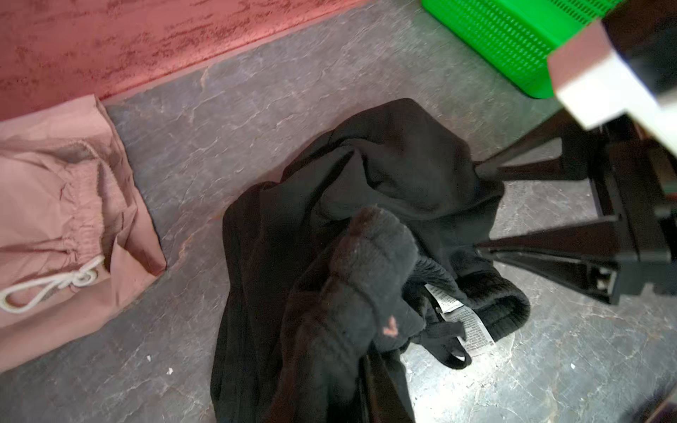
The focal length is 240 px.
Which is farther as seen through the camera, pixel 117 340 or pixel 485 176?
pixel 117 340

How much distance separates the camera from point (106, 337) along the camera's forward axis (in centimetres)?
27.7

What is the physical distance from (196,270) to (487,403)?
1.228ft

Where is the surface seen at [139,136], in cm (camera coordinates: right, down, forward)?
(-30.1, -10.5, 36.5)

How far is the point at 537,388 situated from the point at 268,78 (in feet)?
1.809

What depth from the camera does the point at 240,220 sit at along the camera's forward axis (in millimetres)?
305

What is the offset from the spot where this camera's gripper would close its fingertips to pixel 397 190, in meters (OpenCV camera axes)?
(0.064, -0.069, 0.147)

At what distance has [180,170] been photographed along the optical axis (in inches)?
13.75

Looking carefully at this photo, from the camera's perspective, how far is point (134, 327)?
11.08 inches

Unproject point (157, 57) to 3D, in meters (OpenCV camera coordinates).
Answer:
(-0.301, -0.241, 0.400)

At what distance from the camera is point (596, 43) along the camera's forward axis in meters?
0.096

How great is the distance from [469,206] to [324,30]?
0.413 meters

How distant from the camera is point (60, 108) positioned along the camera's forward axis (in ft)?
1.106

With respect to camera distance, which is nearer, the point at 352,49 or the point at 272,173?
the point at 272,173

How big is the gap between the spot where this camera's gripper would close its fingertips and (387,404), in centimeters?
3.6

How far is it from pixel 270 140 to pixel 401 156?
0.716 feet

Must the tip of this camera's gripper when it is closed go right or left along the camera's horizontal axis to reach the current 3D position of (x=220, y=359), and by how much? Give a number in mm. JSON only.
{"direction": "left", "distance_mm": 127}

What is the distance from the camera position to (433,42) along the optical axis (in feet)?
1.483

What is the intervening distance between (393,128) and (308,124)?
0.169 meters

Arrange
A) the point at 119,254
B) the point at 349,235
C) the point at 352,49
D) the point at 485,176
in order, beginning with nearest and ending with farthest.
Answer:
the point at 349,235
the point at 485,176
the point at 119,254
the point at 352,49

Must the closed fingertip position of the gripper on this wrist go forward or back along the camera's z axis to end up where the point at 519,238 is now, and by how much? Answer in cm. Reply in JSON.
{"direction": "forward", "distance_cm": 6.3}

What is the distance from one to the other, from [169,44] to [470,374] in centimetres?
62.6

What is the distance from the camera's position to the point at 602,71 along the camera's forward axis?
0.305 feet

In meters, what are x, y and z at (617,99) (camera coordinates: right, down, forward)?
(0.115, -0.042, 0.097)

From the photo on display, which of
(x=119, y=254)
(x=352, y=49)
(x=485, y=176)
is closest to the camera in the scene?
(x=485, y=176)

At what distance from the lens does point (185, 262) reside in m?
0.308
